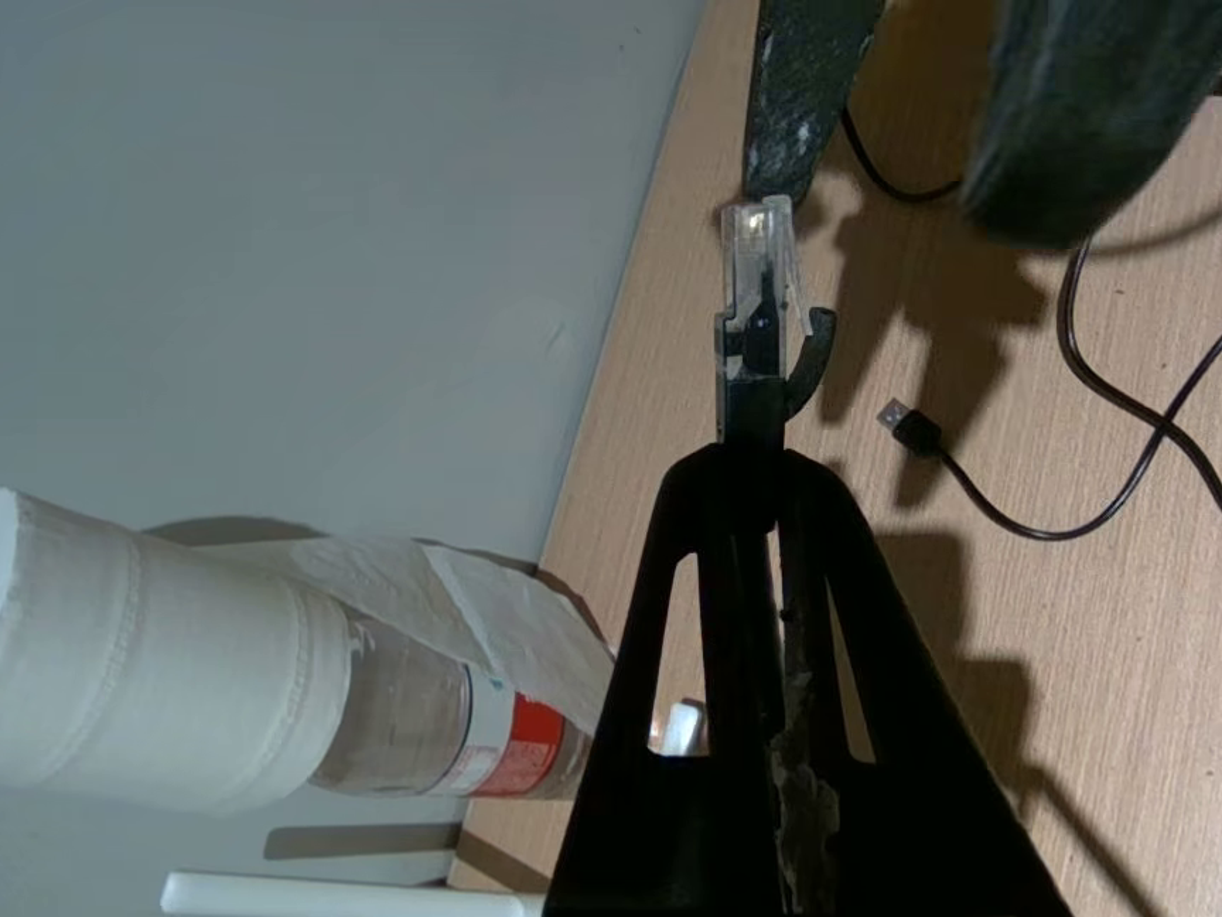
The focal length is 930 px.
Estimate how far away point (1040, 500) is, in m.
0.39
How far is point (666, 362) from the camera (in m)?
0.53
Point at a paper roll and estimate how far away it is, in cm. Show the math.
Pixel: (120, 670)
Opposite edges: (98, 796), (135, 534)
Size in pixels = sqrt((135 - 98)**2 + (796 - 534)**2) = 265 px
Real size ~ 7.4 cm
Distance = focal length * real size / size in pixels = 930 * 7.4 / 265 = 26.0 cm
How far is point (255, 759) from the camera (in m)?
0.28
